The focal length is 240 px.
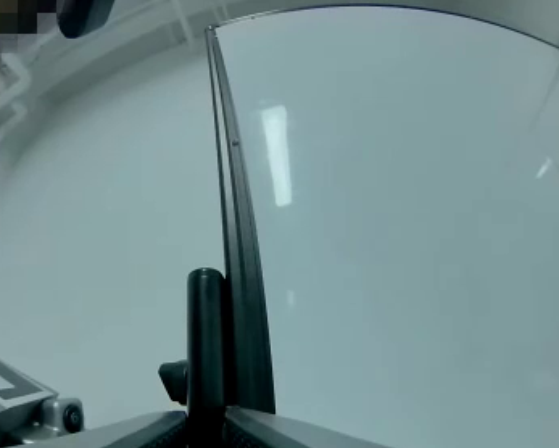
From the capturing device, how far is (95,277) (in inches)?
21.50

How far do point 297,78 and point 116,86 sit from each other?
113.2 cm

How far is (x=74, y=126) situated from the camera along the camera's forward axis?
3.604 ft

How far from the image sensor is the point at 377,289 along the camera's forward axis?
1.515 feet

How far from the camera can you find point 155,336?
1.495 feet

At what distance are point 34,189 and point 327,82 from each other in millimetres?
1374

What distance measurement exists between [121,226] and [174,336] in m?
0.398

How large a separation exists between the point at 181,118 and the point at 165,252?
2.009 ft

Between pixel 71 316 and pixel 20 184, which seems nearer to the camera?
pixel 71 316

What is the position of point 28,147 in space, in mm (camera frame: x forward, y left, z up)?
(1120, 1593, 651)

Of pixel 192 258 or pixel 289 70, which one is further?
pixel 289 70

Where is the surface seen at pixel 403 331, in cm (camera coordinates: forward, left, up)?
(41.5, -23.4, -17.8)

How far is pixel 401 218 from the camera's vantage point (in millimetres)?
549

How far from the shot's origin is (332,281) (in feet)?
1.573

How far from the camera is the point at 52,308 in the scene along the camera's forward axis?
49.1 centimetres

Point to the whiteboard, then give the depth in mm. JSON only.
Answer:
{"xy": [432, 265], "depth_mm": 478}

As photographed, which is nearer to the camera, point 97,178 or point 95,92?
point 97,178

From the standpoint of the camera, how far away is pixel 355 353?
1.338 ft
